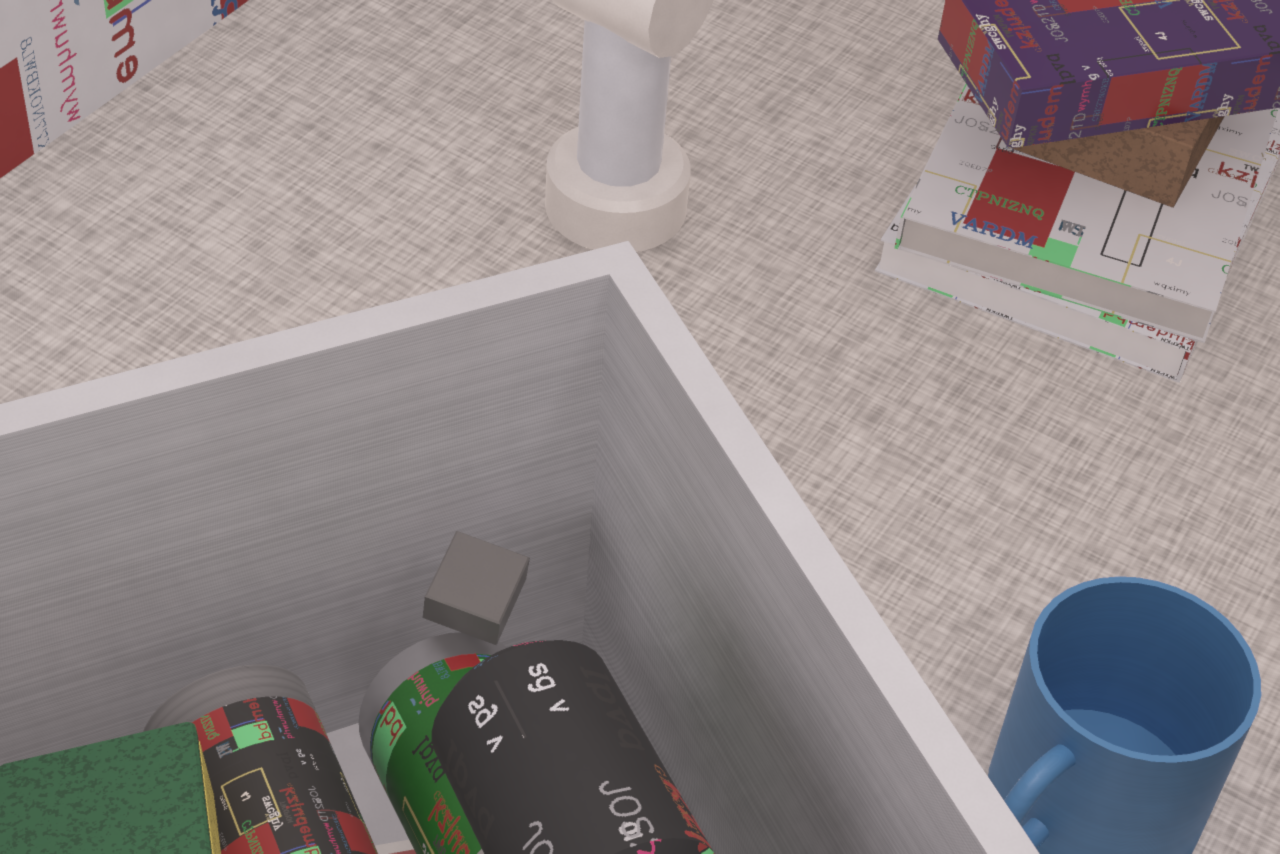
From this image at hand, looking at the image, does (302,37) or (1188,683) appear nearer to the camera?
(1188,683)

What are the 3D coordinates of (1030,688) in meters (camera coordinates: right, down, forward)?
(0.149, 0.100, 0.823)

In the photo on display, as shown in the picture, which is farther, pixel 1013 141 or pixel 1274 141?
pixel 1274 141

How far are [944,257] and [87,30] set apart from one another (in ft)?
1.500

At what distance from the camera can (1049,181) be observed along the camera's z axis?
1.094m

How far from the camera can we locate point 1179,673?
0.876 meters

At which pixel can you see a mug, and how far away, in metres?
(1131, 697), 0.901 metres

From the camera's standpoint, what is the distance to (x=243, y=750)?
73.1cm

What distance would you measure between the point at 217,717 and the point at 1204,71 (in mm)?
587

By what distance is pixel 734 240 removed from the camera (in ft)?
3.652

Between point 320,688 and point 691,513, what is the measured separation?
7.68 inches

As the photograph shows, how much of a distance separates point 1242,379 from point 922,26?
312 millimetres

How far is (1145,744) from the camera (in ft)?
2.963

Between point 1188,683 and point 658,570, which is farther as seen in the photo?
point 1188,683

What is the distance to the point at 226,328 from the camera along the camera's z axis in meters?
1.044

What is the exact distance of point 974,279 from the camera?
1080 mm

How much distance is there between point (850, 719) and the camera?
67.1 cm

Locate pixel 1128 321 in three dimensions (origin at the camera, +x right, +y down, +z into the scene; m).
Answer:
(0.240, -0.052, 1.057)
